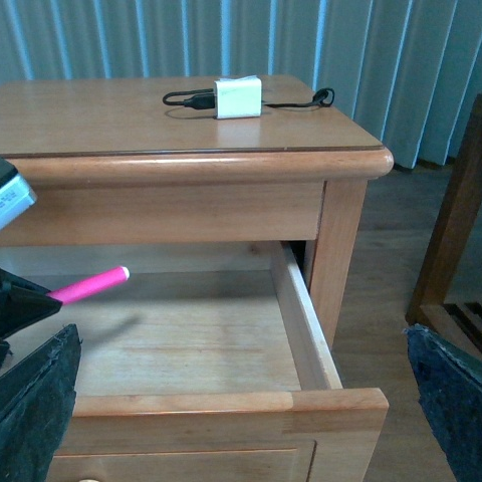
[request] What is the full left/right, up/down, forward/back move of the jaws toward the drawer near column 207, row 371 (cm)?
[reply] left 0.6, down 23.0 and forward 19.9
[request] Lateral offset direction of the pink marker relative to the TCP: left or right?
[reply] left
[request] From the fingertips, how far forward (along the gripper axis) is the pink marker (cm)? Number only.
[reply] 20.4
